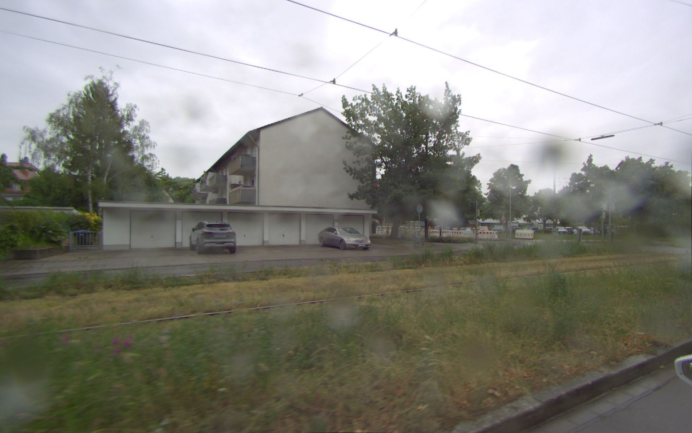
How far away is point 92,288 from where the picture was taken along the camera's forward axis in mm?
8071

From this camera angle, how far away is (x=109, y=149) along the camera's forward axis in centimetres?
3276

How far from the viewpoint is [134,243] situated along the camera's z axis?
20.6 metres

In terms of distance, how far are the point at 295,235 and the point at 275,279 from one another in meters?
16.2

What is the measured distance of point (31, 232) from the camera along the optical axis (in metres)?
17.1

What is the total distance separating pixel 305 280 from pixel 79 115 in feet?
116

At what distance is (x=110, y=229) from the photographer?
65.1ft

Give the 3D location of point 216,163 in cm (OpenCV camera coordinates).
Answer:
(-1775, -721, 4766)

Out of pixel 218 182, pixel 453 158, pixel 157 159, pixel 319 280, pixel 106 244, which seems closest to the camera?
pixel 319 280

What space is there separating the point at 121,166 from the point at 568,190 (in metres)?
52.8

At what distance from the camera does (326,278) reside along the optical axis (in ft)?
32.1

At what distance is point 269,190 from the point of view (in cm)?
3039

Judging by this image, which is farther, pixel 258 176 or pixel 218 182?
pixel 218 182

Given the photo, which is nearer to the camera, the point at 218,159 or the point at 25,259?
the point at 25,259

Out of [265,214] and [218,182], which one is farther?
[218,182]

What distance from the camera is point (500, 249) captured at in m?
16.3

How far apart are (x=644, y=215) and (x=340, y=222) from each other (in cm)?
4944

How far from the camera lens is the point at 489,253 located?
16.1m

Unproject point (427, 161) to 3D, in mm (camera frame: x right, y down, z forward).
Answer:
(6183, -4334, 27850)

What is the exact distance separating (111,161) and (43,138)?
5.73 meters

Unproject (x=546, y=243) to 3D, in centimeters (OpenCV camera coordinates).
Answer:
(1060, 127, 1897)

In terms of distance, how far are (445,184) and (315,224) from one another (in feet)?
33.7

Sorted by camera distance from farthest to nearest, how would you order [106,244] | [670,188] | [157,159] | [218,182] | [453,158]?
1. [670,188]
2. [218,182]
3. [157,159]
4. [453,158]
5. [106,244]
